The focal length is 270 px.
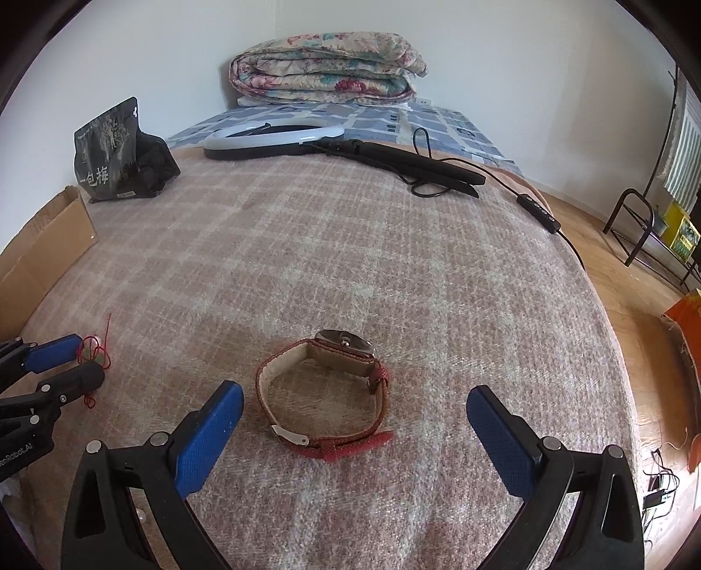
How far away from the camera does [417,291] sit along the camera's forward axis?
0.565ft

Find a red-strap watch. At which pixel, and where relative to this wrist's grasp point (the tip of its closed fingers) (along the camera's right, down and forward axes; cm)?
(327, 395), offset (-1.4, 0.7, -0.4)

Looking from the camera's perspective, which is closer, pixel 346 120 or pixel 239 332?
pixel 239 332

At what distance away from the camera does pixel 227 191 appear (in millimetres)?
257

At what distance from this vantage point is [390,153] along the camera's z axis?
0.974 feet

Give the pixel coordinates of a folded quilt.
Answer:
[329,68]

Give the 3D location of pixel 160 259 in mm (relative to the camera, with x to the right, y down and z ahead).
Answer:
(-161, -38, 182)

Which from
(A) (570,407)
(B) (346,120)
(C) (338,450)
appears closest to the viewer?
(C) (338,450)

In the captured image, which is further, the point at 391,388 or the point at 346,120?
the point at 346,120

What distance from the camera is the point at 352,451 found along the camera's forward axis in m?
0.099

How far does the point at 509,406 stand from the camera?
0.122 meters

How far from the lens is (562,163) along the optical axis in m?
1.073

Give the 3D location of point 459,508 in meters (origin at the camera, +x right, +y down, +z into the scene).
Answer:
(0.048, 0.093, 0.089)

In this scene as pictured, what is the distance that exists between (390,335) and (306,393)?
0.057 m

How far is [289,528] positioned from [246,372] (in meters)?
0.081

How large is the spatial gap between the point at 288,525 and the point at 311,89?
113.3cm

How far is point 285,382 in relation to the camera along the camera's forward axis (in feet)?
0.418

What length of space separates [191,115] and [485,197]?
100.1 centimetres

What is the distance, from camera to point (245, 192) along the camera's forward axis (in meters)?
0.255
